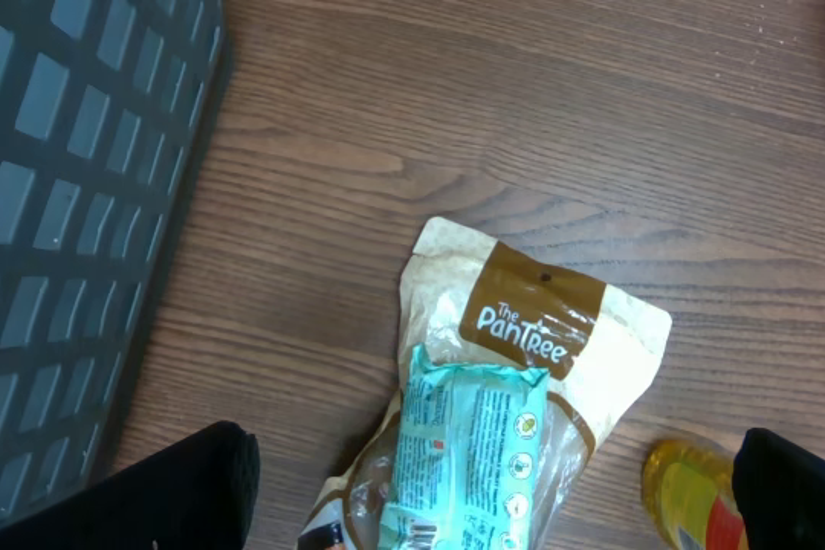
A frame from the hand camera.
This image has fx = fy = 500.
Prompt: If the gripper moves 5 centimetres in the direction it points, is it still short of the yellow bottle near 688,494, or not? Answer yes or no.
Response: yes

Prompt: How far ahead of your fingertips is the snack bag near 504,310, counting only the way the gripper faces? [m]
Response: 0.164 metres

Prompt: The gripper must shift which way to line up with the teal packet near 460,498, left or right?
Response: left

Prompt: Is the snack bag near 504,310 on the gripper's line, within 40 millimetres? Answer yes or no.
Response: no

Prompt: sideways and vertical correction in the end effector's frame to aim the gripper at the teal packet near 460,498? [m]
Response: left by 0.013 metres, down by 0.134 metres

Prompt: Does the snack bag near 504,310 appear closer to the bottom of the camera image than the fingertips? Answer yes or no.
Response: no

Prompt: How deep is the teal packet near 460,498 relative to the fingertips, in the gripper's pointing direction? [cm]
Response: 10.1 centimetres

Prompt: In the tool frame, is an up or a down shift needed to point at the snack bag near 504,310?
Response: down

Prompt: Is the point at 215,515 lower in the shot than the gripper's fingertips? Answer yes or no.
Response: yes

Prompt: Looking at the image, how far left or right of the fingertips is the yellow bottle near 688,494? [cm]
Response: right by 10.3 centimetres

